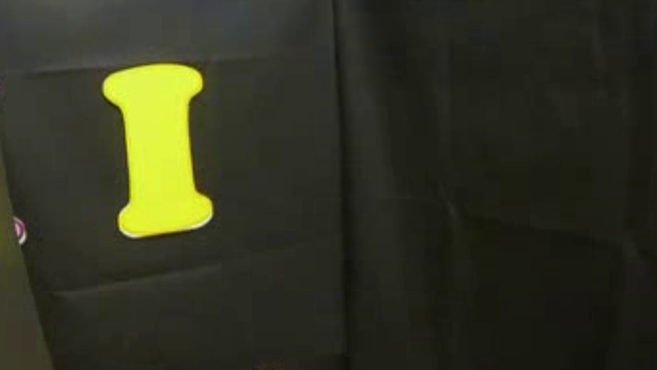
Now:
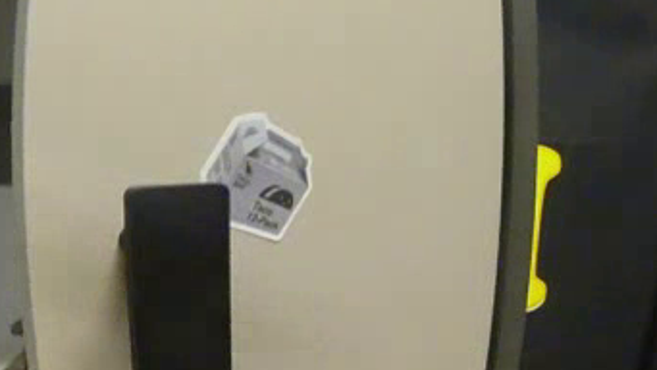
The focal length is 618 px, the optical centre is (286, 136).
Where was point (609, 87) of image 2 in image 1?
[259, 1]
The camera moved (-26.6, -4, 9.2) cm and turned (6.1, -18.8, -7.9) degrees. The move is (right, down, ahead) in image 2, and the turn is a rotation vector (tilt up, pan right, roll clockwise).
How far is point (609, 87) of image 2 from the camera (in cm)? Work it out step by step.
In image 1: (259, 1)
Lens distortion: too large to triangulate
Depth by eye: about 105.8 cm
